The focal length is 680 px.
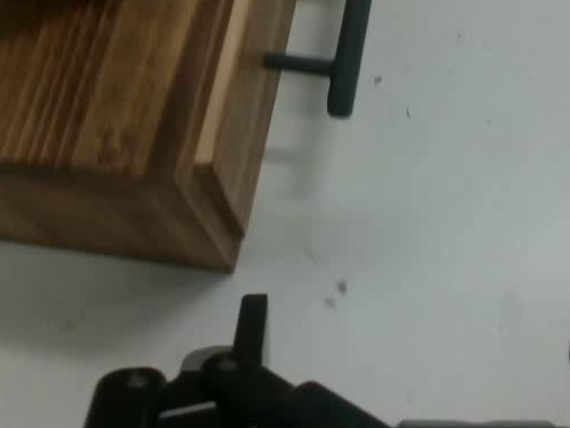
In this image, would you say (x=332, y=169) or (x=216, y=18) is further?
(x=332, y=169)

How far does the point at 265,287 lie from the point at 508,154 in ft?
0.57

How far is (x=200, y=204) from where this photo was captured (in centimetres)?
33.6

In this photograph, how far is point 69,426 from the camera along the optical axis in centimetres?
39.7

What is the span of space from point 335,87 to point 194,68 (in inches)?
3.80

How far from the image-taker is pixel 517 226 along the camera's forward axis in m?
0.41

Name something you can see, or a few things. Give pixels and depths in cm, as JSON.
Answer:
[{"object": "handle", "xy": [354, 18], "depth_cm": 39.5}]

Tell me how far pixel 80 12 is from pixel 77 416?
22.3 cm

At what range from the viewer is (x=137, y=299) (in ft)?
1.38

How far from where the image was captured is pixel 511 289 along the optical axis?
1.305 feet

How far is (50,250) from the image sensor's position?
17.20 inches

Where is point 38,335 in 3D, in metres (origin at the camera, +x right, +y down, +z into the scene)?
(-0.147, 0.073, 0.418)

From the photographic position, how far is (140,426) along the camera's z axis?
0.363 ft

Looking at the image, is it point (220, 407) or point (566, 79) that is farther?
point (566, 79)

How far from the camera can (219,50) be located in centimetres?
32.5

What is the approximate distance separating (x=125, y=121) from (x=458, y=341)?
0.22 m

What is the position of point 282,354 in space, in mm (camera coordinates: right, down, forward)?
(-1, 81, 399)

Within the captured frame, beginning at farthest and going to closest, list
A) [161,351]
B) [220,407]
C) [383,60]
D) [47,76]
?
1. [383,60]
2. [161,351]
3. [47,76]
4. [220,407]
